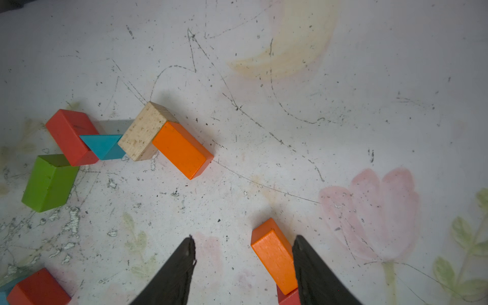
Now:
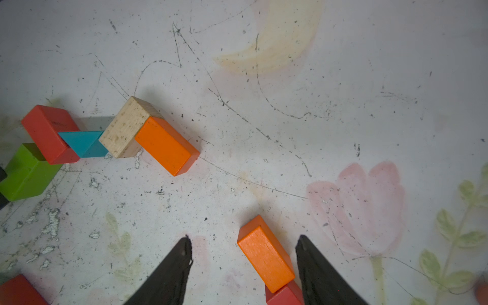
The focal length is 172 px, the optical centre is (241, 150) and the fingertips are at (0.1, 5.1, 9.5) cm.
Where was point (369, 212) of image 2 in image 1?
[382, 217]
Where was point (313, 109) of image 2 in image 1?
[327, 115]
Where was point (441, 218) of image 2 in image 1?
[456, 226]
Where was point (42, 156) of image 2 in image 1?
[64, 159]
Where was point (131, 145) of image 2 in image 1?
[148, 149]
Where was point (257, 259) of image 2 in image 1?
[270, 262]
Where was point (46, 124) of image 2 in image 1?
[69, 127]
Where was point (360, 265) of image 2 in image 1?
[371, 270]
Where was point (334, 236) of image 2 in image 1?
[346, 241]
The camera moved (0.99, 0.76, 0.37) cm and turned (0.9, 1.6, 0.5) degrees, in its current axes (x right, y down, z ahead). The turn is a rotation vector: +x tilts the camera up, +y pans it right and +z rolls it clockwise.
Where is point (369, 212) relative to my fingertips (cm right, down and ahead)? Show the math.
Same point in image 1: (382, 217)
Lens distortion: small
Corrected for the turn = (382, 217) rotated by (-0.9, -1.6, -0.5) degrees = (376, 217)
Shift in x = 376 − 369 = 7 px, too small to triangulate
Depth by eye ≈ 19.1 cm
Right of the camera ≈ 14.2 cm
Down from the camera ≈ 6.5 cm
From the fingertips = (right, down, depth) − fingertips = (14.2, 6.5, 19.1) − (0.1, 5.1, 9.5) = (14.1, 1.4, 9.6) cm
Would the fingertips close on that exact spot? no
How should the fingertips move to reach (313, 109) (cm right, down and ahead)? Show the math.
Same point in image 1: (327, 115)
Lens distortion: small
Corrected for the turn = (327, 115) rotated by (-0.9, -1.6, -0.5) degrees = (321, 118)
Shift in y = 118 − 109 = 9 px, too small to triangulate
Depth by eye ≈ 19.5 cm
Right of the camera ≈ 8.2 cm
Down from the camera ≈ -4.2 cm
From the fingertips = (right, down, depth) − fingertips = (8.2, -4.2, 19.5) − (0.1, 5.1, 9.5) = (8.1, -9.3, 10.0) cm
Would the fingertips close on that exact spot? no
